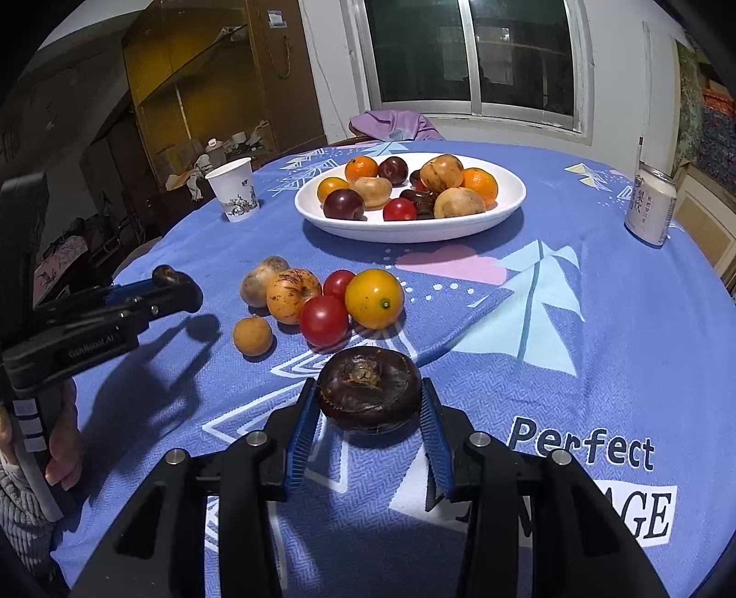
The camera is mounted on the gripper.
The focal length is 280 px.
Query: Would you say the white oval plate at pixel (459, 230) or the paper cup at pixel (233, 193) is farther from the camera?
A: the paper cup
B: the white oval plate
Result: A
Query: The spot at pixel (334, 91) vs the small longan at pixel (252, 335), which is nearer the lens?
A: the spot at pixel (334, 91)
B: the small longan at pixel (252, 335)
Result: B
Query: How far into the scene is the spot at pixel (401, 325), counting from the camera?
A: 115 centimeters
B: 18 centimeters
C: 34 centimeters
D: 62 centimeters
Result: B
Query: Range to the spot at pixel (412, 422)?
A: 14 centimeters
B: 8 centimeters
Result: A
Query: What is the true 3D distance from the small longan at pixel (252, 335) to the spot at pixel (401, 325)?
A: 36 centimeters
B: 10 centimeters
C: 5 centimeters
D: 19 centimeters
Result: B
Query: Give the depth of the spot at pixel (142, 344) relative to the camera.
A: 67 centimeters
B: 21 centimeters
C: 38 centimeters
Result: B
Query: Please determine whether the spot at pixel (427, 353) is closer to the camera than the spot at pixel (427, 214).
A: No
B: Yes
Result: B
